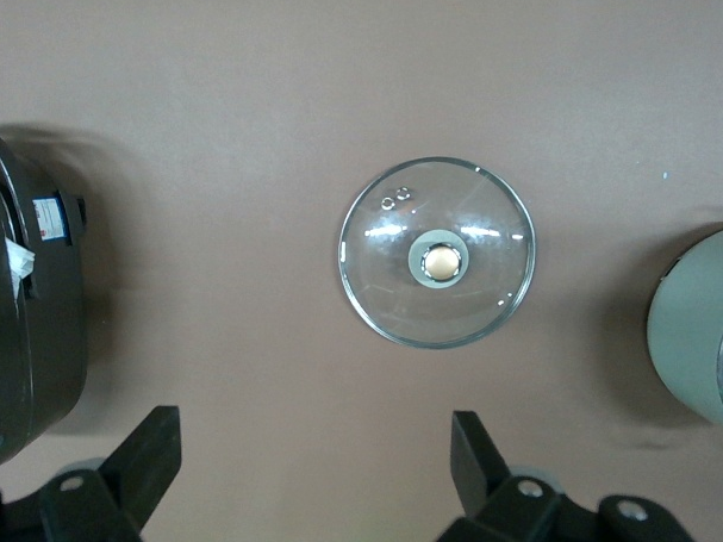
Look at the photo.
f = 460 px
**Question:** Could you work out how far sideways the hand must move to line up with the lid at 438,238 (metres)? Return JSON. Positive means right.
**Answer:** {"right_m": 0.118}

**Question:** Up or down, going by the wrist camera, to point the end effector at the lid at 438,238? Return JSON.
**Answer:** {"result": "up"}

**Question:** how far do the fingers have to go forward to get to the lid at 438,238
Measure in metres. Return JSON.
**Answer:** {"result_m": 0.379}

